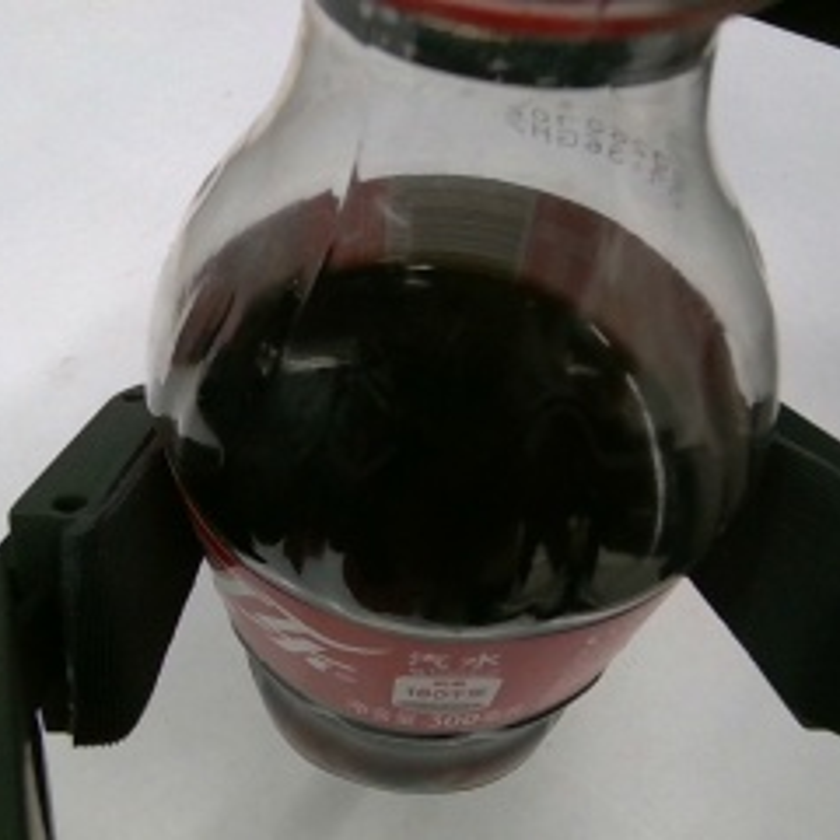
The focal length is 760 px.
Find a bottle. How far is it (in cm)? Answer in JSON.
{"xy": [460, 351], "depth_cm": 6.5}
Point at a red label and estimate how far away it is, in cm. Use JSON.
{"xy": [411, 684], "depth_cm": 8.2}
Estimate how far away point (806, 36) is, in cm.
40.0
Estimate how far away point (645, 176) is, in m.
0.06
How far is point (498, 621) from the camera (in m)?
0.07
